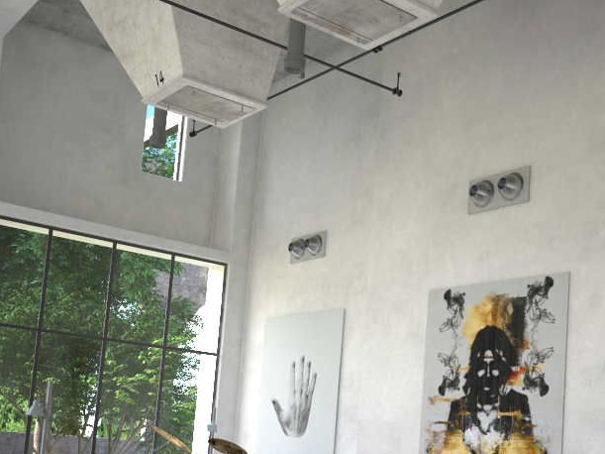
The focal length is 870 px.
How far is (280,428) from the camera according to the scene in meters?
14.9

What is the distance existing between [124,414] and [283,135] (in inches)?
775

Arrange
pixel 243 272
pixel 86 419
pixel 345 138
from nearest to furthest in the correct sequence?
pixel 345 138 < pixel 243 272 < pixel 86 419

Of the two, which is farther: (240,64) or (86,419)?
(86,419)

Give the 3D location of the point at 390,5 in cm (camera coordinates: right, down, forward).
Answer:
(86, -213, 879)

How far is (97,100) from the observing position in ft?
54.2

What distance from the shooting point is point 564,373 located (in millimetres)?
9777

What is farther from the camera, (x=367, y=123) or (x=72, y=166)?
(x=72, y=166)

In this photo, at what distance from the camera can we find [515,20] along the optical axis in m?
11.8

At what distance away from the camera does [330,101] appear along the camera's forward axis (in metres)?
15.8

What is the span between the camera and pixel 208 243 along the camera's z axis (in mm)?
17382

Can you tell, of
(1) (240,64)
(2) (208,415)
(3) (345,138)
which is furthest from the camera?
(2) (208,415)

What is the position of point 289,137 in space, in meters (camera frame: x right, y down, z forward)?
(-0.23, -1.65, 16.67)

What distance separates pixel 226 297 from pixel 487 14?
7.20 meters

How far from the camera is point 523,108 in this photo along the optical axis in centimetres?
1129

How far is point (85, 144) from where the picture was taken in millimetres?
16235

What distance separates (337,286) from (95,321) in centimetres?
2013

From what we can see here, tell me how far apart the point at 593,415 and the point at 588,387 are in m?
0.33

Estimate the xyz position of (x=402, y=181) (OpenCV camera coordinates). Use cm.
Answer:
(148, -65, 1296)

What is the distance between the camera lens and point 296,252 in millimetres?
15431

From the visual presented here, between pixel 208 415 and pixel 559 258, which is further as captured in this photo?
pixel 208 415

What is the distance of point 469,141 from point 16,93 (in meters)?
8.17

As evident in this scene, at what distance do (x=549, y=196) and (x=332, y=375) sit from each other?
5078 millimetres
